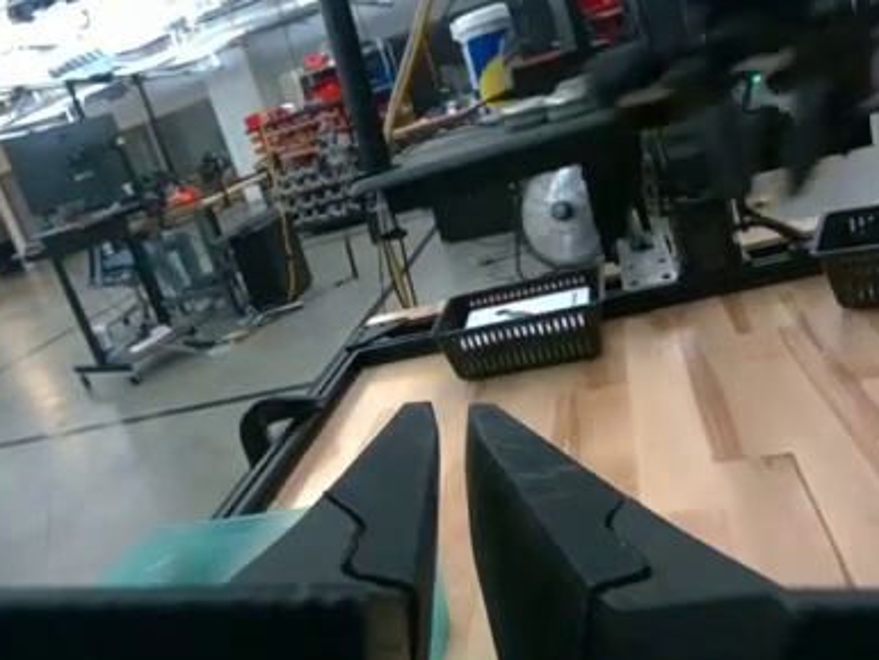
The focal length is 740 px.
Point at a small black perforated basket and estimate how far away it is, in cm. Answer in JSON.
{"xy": [551, 336], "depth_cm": 62.9}
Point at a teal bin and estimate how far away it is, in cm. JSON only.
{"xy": [190, 553], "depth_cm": 41.3}
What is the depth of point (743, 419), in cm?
47.1
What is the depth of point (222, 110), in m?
5.102
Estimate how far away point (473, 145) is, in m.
1.122
